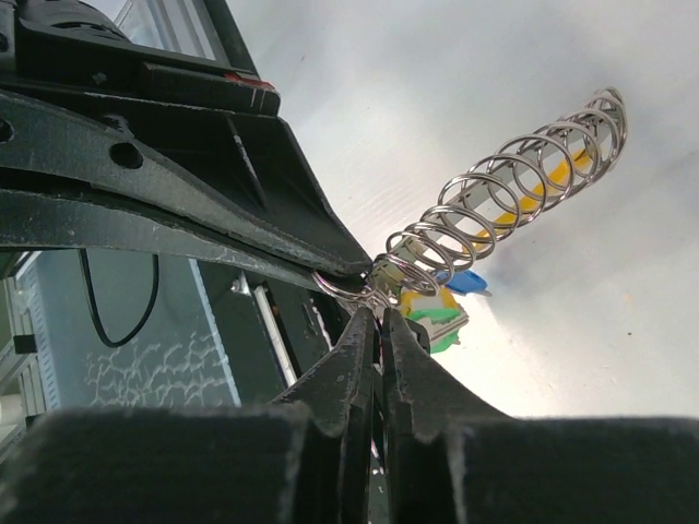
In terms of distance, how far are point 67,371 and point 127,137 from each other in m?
0.63

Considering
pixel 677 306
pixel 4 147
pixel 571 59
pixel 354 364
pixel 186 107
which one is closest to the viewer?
pixel 354 364

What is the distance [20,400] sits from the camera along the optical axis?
747 mm

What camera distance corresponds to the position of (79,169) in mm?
146

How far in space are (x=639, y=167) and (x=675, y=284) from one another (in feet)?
0.22

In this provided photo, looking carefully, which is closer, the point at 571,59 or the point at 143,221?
the point at 143,221

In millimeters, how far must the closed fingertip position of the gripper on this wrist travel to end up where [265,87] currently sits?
103

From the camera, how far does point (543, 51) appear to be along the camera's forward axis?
287 millimetres

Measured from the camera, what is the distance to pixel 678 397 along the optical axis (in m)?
0.23

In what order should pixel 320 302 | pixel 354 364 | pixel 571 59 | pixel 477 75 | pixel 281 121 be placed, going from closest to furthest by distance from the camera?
pixel 354 364, pixel 281 121, pixel 571 59, pixel 477 75, pixel 320 302

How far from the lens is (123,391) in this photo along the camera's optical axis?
56.1cm

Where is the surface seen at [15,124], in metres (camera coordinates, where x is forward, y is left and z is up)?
(0.136, 0.092, 0.038)

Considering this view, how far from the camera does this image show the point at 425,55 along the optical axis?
342mm

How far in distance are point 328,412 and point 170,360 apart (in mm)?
479

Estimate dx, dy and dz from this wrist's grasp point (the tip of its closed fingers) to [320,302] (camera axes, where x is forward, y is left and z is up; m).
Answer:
(0.244, 0.033, -0.017)

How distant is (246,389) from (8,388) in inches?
22.26

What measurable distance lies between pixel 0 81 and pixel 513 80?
26.9 centimetres

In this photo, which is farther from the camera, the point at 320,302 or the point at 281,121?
the point at 320,302

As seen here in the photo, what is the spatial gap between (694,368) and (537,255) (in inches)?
3.96

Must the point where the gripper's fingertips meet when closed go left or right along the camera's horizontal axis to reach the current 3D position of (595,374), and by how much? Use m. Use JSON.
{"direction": "right", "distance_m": 0.130}

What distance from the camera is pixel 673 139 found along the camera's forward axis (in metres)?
0.24

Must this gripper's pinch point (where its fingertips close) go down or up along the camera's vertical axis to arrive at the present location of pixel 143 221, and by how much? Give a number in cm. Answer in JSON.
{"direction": "up", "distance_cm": 3.0}

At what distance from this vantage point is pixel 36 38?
14.9cm

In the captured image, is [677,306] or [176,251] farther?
[677,306]

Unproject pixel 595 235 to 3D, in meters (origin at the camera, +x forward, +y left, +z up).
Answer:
(0.261, -0.143, 0.015)

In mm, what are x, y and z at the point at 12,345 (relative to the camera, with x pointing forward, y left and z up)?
(718, 491, -122)

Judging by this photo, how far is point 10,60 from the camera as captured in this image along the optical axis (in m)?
0.14
